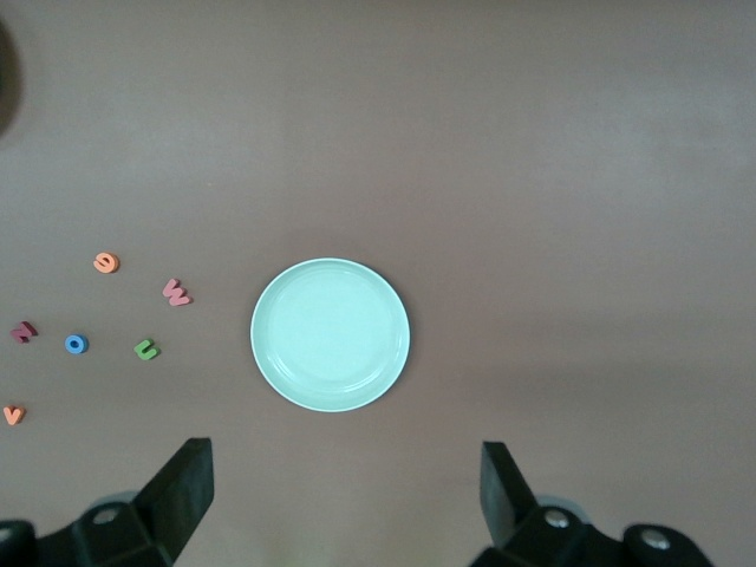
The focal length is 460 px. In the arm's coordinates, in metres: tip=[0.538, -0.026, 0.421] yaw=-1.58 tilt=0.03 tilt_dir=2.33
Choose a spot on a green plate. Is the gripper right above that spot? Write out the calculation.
Green plate: at (328, 336)
Spot straight below the gripper: (376, 287)
Gap right in the picture ≈ -0.062 m
Gap up in the picture ≈ -0.065 m
Picture right, in the arm's axes = (cos(yaw), sin(yaw)) = (cos(-1.58), sin(-1.58)) = (-0.009, -1.000)
Picture up, in the arm's axes = (-sin(yaw), cos(yaw)) = (1.000, -0.009)
Move = gap right × picture right + gap up × picture up = -0.062 × (-0.009, -1.000) + (-0.065) × (1.000, -0.009) = (-0.064, 0.063) m
Target = tip + move = (0.538, -0.026) + (-0.064, 0.063) = (0.474, 0.037) m
Length of the move = √((-0.064)² + 0.063²) = 0.090 m
Lined up (within 0.02 m)? 0.090 ≥ 0.02, so no
